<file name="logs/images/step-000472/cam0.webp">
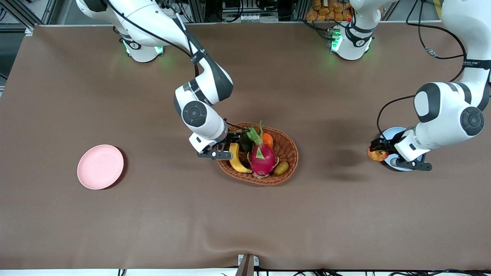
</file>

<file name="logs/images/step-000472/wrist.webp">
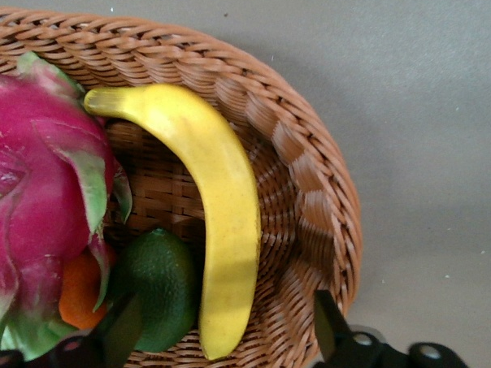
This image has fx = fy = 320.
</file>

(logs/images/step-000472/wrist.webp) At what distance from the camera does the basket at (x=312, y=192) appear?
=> 19.0 cm
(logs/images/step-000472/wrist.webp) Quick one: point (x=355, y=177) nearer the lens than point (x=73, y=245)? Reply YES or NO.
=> NO
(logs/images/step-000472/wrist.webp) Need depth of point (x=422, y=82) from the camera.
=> 20.1 cm
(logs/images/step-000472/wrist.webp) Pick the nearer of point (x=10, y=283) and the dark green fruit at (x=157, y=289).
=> point (x=10, y=283)
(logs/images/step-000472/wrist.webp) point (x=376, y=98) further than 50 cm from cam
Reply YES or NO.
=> NO
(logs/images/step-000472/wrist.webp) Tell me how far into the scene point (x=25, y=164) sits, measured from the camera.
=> 15.7 cm
